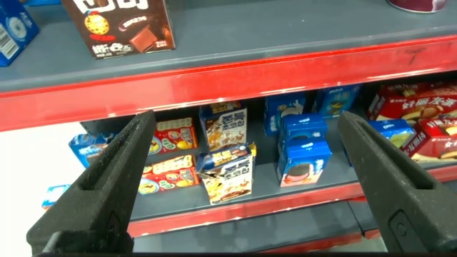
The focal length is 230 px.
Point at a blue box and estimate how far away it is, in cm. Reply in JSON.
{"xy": [283, 104], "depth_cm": 57.9}
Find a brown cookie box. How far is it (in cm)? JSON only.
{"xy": [430, 146], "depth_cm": 52.9}
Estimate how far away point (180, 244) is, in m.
0.770
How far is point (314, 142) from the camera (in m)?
0.484
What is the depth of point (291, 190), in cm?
54.1
